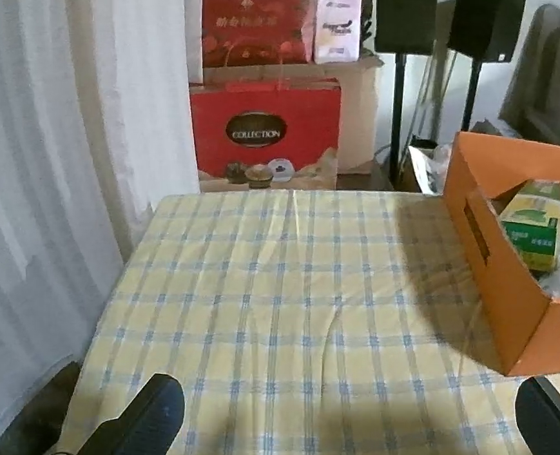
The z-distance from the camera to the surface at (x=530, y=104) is 1.015 metres.
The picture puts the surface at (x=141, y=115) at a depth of 0.488 metres.
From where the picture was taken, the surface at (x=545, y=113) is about 0.962 metres away.
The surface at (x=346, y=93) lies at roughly 0.788 metres from the camera.
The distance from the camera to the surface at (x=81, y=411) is 0.272 metres.
